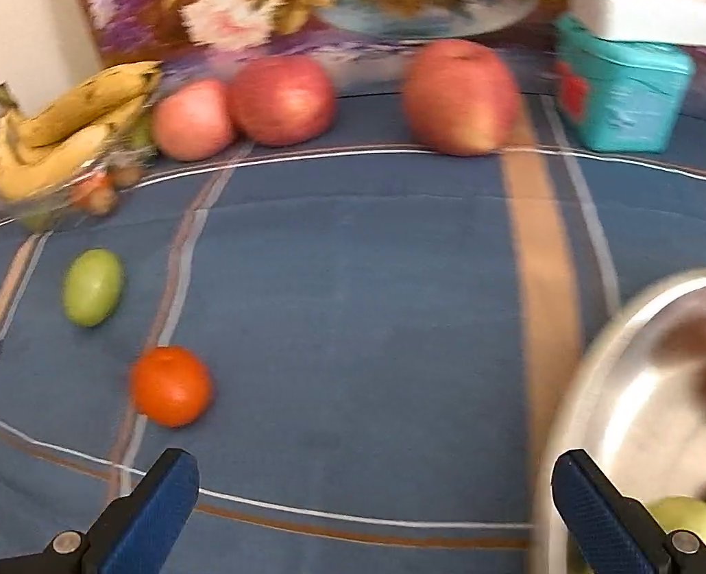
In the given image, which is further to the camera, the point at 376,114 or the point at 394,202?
the point at 376,114

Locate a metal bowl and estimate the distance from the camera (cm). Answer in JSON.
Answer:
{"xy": [601, 355], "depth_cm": 13.4}

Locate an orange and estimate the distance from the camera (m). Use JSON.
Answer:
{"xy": [171, 386], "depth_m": 0.170}

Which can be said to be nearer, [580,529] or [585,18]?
[580,529]

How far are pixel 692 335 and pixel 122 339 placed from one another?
1.009ft

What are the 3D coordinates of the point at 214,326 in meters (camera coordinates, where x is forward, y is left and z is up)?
(0.214, 0.074, -0.020)

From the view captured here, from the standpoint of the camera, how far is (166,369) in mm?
173

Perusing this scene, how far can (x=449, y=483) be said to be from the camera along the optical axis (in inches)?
5.83

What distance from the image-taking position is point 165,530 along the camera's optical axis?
0.077m

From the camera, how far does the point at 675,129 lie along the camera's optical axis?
24.7 centimetres

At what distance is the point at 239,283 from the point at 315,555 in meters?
0.145

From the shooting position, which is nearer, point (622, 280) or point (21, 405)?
point (622, 280)

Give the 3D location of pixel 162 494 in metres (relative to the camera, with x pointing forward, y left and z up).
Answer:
(0.080, 0.044, -0.046)

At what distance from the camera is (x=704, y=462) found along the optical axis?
0.124 m

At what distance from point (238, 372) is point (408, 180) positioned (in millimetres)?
146

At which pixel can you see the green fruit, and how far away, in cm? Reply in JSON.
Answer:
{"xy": [92, 287], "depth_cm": 22.4}

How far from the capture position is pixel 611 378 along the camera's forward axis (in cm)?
13.5

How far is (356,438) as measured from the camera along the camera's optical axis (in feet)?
0.545

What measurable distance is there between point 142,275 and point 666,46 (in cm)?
36.9

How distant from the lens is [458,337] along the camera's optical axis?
18.1cm
